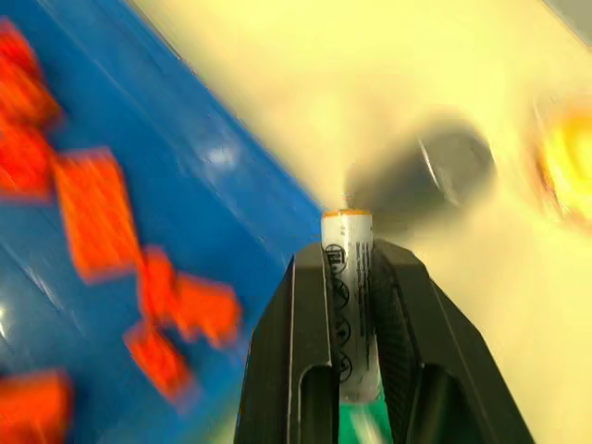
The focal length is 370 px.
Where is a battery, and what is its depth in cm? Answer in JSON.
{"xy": [346, 228], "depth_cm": 9.0}
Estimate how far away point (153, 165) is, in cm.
21.2
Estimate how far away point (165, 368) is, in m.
0.18
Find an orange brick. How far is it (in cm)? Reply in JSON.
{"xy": [89, 179], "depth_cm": 19.6}
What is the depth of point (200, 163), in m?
0.22
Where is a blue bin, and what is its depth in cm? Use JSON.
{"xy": [215, 201], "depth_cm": 21.6}
